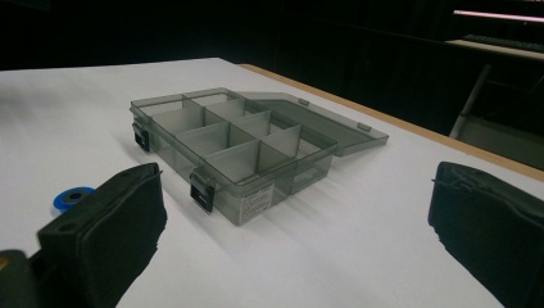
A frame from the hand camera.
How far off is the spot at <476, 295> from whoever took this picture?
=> 198 mm
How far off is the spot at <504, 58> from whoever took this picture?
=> 934 mm
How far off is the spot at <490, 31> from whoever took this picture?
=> 1288 mm
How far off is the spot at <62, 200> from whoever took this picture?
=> 214 mm
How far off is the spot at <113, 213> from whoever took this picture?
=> 63 mm
